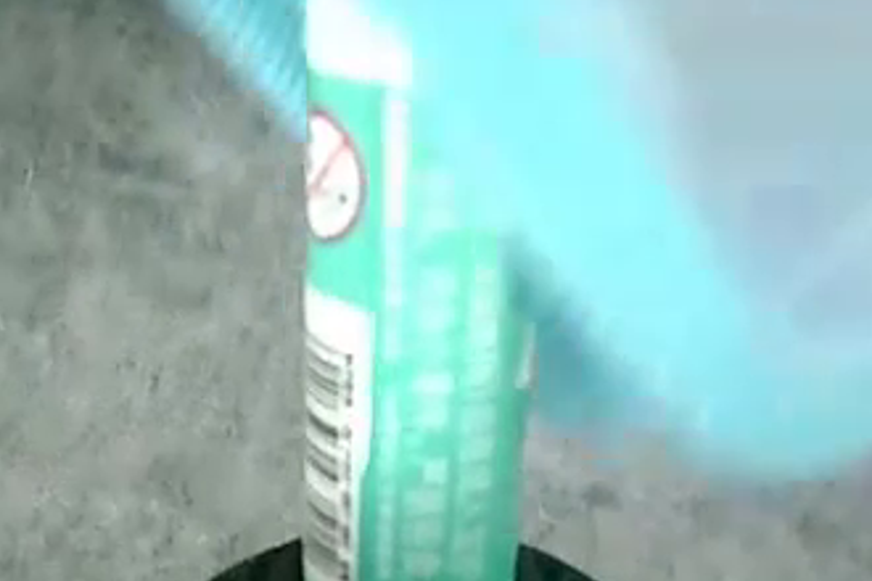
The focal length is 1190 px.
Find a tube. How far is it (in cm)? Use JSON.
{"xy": [402, 426], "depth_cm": 10.6}
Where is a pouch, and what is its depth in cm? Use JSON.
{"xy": [796, 106], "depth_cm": 17.9}
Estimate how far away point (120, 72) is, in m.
0.180
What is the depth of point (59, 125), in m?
0.184
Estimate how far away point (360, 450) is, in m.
0.108
